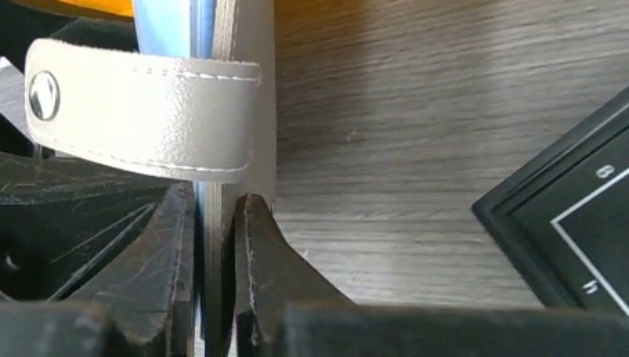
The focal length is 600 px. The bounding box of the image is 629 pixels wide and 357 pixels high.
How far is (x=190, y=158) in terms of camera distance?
0.10 m

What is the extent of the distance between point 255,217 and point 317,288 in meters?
0.03

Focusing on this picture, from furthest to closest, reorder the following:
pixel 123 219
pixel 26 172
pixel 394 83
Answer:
1. pixel 394 83
2. pixel 123 219
3. pixel 26 172

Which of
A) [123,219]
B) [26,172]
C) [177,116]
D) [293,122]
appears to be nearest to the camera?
[177,116]

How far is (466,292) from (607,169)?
0.198 feet

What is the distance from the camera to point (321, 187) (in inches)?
9.10

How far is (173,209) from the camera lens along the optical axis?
12.4 centimetres

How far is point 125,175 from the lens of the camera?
0.566 ft

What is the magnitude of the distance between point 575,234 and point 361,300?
0.265 ft

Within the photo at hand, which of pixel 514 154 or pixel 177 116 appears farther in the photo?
pixel 514 154

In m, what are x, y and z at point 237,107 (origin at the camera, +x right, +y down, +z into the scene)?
(-0.014, -0.013, 0.104)

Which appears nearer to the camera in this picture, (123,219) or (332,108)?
(123,219)

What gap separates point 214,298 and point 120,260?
0.02 metres

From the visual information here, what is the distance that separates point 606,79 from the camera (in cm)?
18.0

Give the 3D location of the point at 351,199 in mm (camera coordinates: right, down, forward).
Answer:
(13, 8, 224)

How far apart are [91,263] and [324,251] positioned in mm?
88

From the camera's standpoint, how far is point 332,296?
88mm

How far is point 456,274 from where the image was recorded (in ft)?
0.66

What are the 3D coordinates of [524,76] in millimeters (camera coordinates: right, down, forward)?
(63, -31, 192)

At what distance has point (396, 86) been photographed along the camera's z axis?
0.21 m

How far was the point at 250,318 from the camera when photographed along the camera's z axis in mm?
73

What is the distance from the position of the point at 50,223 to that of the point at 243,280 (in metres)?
0.11

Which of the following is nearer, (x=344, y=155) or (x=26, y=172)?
(x=26, y=172)
